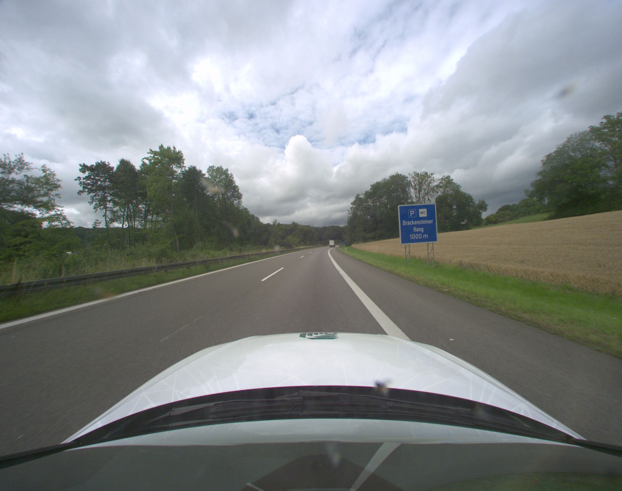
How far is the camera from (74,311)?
566 cm

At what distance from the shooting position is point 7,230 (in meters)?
15.4

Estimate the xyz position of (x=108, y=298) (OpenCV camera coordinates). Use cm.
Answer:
(-624, 163, 702)

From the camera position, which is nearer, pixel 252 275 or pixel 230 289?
pixel 230 289

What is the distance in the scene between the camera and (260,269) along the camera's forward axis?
15413mm

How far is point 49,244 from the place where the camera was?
27.1 m

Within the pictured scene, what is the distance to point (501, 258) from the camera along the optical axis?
15719mm

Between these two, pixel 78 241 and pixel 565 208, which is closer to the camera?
pixel 78 241

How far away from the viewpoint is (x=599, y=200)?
50.4m

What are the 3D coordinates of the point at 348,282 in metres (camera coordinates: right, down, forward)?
(1.35, 1.56, 9.61)

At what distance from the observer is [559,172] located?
173ft

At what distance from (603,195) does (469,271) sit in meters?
59.8

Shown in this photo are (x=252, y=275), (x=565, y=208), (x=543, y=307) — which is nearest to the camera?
(x=543, y=307)

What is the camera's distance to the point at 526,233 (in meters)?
29.6

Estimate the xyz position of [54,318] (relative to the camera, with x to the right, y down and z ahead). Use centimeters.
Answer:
(-579, 163, 517)

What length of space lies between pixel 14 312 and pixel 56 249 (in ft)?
106

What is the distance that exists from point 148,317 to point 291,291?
3.94 m

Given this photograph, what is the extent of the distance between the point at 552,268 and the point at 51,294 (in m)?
18.9

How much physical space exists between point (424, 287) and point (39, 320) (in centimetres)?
1031

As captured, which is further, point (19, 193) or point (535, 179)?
point (535, 179)

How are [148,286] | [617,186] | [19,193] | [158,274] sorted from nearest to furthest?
[148,286]
[158,274]
[19,193]
[617,186]

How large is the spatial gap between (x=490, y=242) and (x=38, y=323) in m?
33.0

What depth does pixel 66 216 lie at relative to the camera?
90.3 ft
